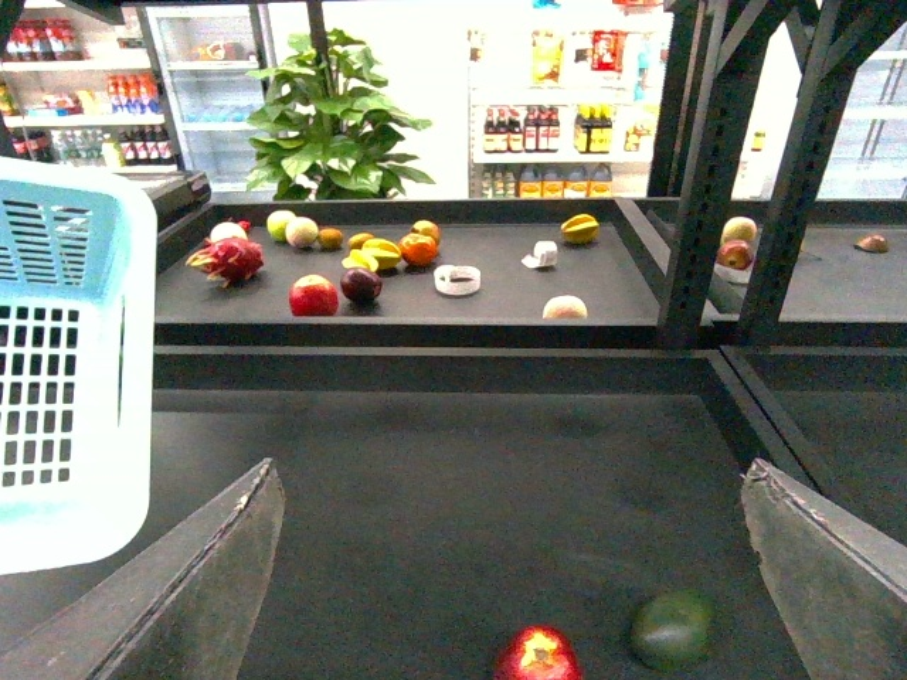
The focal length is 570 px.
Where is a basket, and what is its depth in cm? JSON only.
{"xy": [77, 227], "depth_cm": 41.8}
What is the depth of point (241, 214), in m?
1.60
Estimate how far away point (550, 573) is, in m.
0.60
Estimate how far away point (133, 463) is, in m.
0.37
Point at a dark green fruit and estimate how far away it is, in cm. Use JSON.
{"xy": [669, 633], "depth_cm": 49.0}
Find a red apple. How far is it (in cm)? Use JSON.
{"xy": [313, 293], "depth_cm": 108.4}
